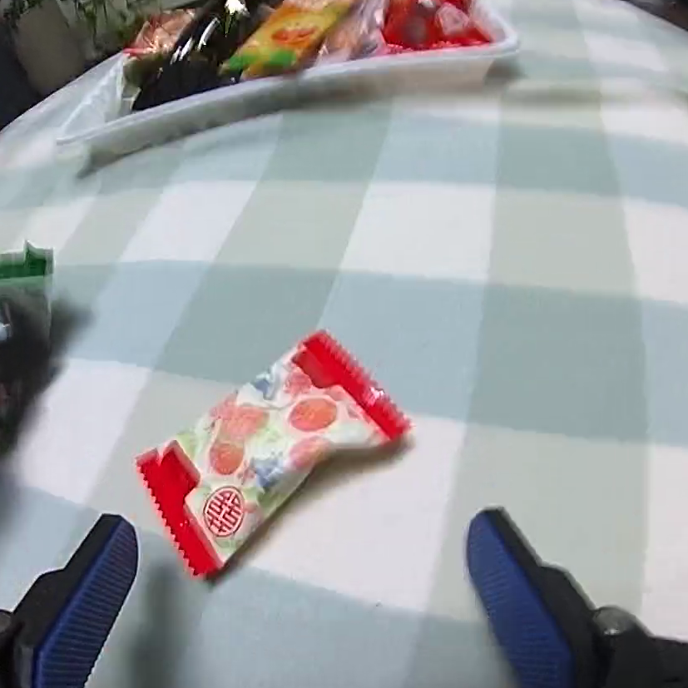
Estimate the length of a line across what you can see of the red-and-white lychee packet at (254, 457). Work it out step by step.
True size: about 7.0 cm
Opposite edges: (165, 523), (367, 375)
Size in the image = sqrt((367 - 165)^2 + (523 - 375)^2) = 250 px
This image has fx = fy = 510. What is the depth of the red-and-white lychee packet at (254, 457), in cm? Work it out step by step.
Distance = focal length * true size / size in the image = 510 * 7.0 / 250 = 14.3 cm
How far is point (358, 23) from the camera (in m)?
0.248
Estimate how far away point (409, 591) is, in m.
0.117
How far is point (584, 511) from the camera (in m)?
0.114
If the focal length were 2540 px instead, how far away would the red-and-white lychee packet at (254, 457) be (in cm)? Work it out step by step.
Distance = focal length * true size / size in the image = 2540 * 7.0 / 250 = 71.1 cm
